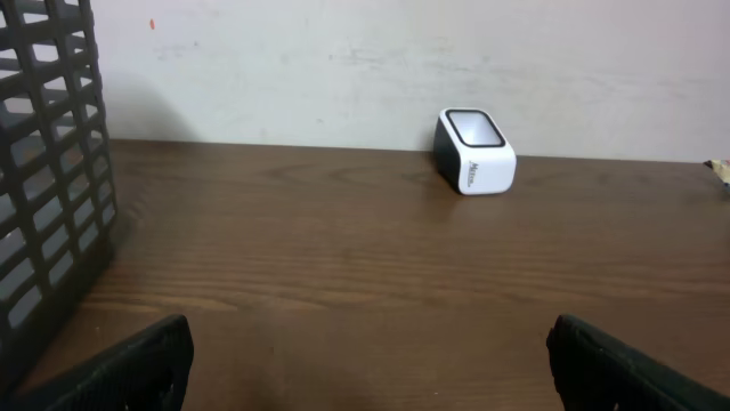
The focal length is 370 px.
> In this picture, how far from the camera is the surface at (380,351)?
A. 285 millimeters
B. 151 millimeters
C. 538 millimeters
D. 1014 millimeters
A. 285 millimeters
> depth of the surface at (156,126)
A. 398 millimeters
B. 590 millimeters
B. 590 millimeters
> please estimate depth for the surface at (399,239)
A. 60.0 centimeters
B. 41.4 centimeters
B. 41.4 centimeters
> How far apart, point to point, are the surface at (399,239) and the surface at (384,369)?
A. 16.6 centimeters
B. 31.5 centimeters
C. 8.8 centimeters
A. 16.6 centimeters
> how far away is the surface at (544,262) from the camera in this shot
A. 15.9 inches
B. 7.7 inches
A. 15.9 inches
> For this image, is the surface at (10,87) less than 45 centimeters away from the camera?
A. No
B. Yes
B. Yes
